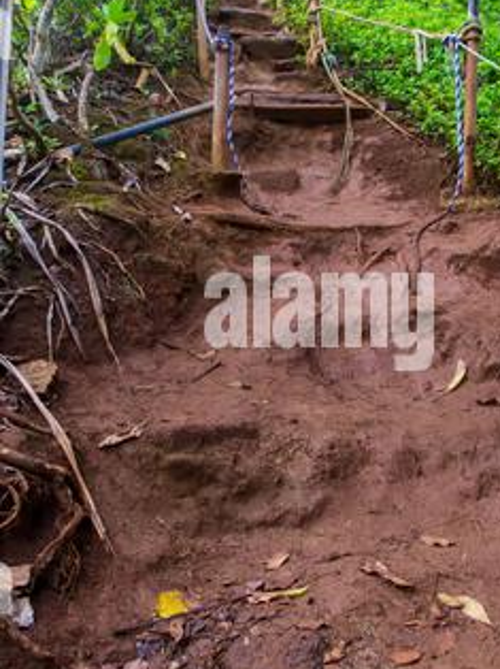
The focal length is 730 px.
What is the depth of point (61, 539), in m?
2.31
